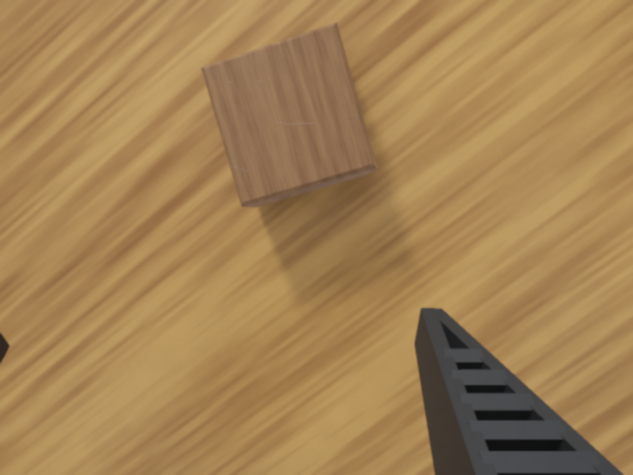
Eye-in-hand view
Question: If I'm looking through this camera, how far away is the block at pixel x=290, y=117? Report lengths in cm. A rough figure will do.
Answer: 13 cm

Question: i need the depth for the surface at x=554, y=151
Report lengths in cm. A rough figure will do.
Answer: 14 cm

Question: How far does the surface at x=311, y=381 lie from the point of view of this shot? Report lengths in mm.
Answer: 155 mm

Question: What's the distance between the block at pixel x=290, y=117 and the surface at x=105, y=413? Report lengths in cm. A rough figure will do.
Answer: 13 cm

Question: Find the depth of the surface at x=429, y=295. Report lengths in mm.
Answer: 149 mm

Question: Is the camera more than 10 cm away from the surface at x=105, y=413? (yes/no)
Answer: yes

